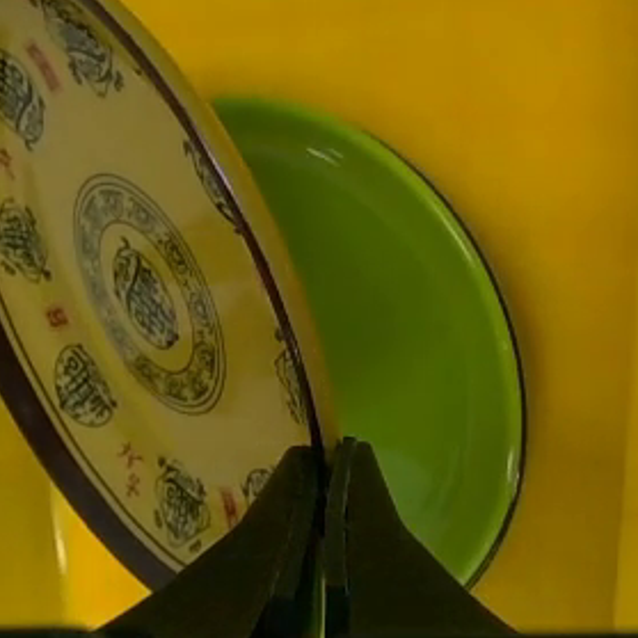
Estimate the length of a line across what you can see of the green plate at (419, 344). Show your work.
True span ≈ 11.3 cm
Edge pixels: (324, 115), (494, 547)
Span in pixels = sqrt((494 - 324)^2 + (547 - 115)^2) = 464 px
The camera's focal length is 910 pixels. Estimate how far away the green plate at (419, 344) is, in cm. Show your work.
Distance = focal length * true span / span in pixels = 910 * 11.3 / 464 = 22.2 cm
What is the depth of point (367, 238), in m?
0.228
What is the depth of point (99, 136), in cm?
17.4
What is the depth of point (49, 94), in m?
0.175
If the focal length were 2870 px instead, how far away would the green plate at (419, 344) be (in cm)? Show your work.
Distance = focal length * true span / span in pixels = 2870 * 11.3 / 464 = 69.9 cm
